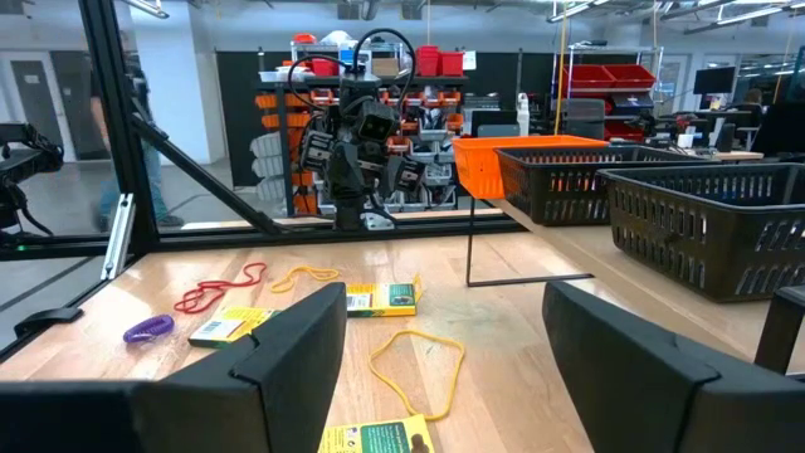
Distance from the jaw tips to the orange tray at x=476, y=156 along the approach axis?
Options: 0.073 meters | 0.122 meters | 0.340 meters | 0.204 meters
0.340 meters
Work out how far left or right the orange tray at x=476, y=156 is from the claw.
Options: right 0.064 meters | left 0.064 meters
right 0.064 meters
